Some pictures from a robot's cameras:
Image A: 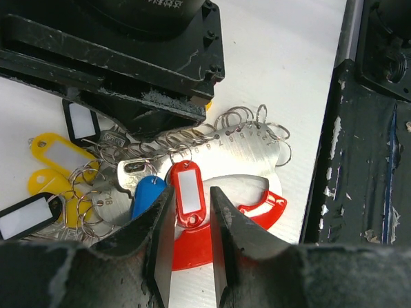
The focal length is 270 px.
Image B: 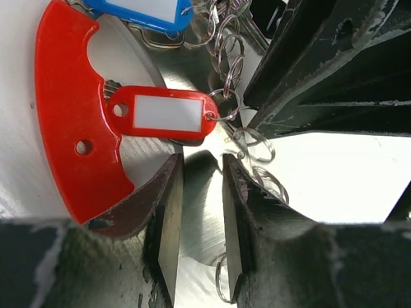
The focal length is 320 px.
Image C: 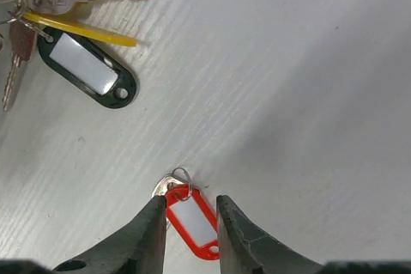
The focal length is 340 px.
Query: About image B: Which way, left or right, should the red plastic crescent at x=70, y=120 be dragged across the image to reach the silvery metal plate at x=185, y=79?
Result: Right.
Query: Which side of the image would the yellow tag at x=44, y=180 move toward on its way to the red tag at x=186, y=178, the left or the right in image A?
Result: Right.
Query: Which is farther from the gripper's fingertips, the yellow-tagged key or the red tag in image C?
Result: The yellow-tagged key.
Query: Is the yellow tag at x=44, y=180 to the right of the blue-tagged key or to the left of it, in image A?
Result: Left.
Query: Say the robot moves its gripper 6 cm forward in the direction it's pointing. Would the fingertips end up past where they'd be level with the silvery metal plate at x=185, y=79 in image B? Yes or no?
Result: Yes.
